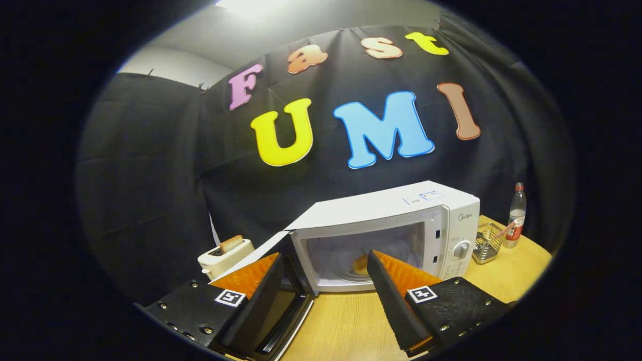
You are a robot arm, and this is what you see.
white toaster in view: Yes
